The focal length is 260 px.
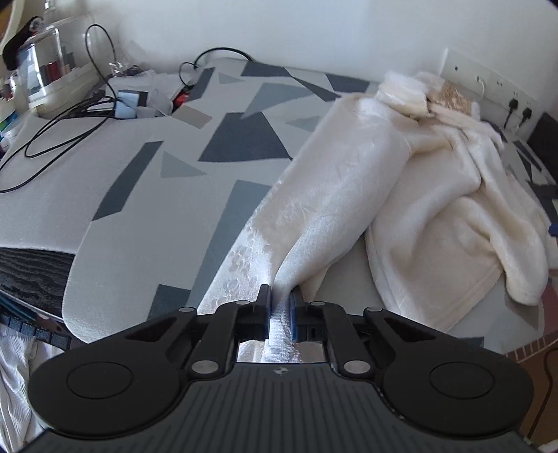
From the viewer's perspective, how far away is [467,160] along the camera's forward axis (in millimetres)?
301

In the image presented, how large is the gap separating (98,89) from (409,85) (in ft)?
2.213

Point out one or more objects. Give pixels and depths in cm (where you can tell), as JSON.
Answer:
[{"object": "cream plush garment", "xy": [349, 181]}, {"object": "small blue box", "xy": [126, 105], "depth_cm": 36.8}, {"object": "bed cover", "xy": [140, 195], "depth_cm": 23.9}, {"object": "clear container", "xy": [45, 80]}]

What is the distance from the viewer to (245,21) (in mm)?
433

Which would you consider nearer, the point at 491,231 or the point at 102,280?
the point at 102,280

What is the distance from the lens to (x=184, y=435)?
36mm

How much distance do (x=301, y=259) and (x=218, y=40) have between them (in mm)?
572

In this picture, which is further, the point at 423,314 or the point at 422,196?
the point at 422,196

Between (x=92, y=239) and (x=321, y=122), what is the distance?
0.316 metres

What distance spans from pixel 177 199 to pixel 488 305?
1.128 ft

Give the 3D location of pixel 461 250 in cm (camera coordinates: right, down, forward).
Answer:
(19.7, 2.1, 23.2)

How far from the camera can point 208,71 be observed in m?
0.464

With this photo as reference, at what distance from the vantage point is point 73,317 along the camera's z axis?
0.157 m

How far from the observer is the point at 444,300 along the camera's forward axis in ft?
0.645

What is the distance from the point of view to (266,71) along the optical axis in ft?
1.605

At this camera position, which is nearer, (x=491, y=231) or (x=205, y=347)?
(x=205, y=347)

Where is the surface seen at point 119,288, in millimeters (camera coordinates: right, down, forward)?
(-132, 47, 180)

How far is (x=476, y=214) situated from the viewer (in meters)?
0.244
